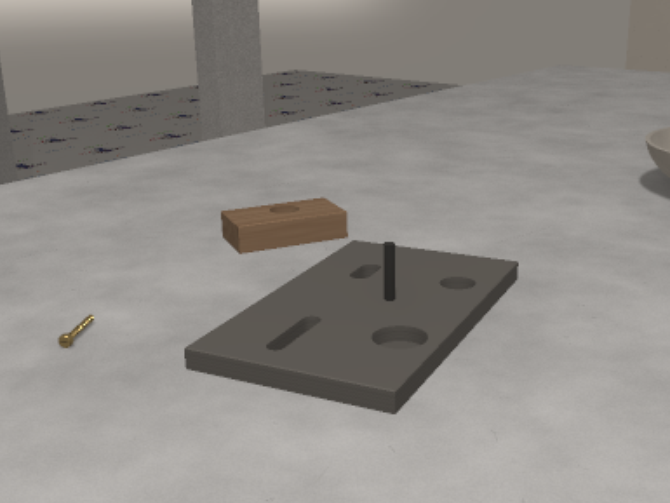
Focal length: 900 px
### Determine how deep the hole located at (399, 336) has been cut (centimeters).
0.7

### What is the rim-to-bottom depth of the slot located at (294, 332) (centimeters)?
0.7

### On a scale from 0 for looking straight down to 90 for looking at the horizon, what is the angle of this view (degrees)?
72

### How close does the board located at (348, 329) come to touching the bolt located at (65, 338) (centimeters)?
5.6

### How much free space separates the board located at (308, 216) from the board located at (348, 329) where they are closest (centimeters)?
3.2

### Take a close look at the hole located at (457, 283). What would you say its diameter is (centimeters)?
1.7

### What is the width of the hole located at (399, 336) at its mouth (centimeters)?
2.2

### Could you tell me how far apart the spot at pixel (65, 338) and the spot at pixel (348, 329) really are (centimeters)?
11.8

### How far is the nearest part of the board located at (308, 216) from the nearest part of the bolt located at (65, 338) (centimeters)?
10.7

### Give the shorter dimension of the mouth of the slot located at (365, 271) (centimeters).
1.0

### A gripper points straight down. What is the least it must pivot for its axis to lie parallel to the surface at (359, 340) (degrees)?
90

